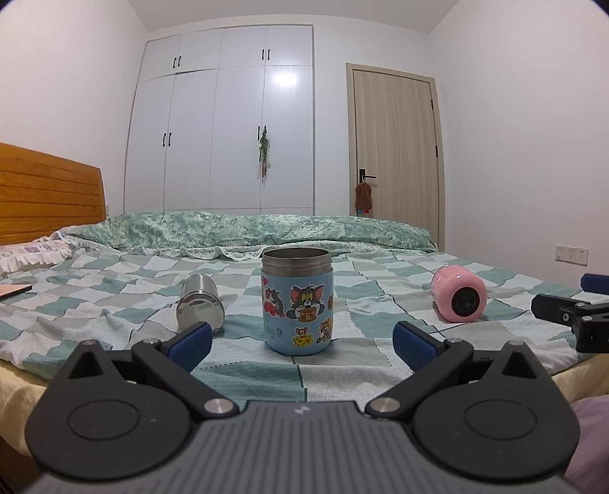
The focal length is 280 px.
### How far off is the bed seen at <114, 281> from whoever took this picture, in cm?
Roughly 61.2 cm from the viewpoint.

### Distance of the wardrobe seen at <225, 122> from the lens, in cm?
Looks like 218.5 cm.

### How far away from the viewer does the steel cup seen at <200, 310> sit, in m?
The depth is 0.340 m.

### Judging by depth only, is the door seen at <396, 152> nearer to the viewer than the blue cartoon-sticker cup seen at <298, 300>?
No

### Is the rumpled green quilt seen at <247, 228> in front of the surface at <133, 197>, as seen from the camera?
Yes

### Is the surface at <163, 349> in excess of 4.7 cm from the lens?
Yes

